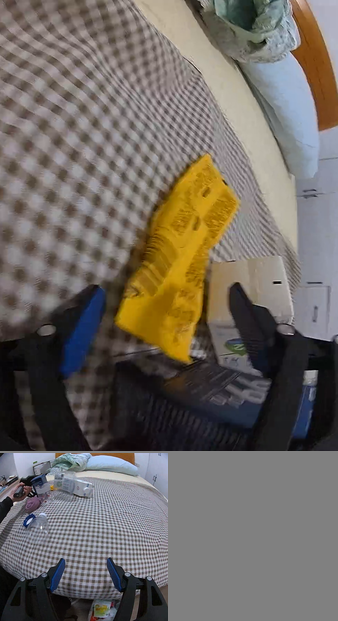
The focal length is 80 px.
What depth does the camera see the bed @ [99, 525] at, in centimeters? 22.8 cm
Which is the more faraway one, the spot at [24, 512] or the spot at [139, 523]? The spot at [24, 512]
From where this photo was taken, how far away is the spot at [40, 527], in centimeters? 22.5 cm
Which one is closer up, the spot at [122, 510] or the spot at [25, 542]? The spot at [25, 542]
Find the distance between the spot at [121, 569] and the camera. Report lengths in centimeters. 8.6 cm
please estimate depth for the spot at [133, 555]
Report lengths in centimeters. 17.3 cm
